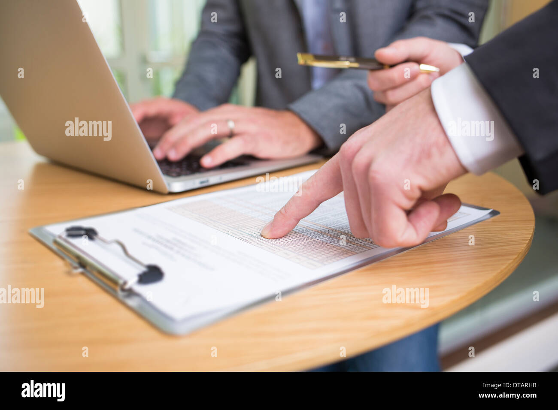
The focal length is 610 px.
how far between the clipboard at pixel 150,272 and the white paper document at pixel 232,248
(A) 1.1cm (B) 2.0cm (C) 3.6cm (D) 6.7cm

D

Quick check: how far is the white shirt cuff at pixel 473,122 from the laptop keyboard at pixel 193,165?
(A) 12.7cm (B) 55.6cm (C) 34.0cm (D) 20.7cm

C

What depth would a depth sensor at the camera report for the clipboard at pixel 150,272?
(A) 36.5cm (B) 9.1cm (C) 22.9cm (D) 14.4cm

A

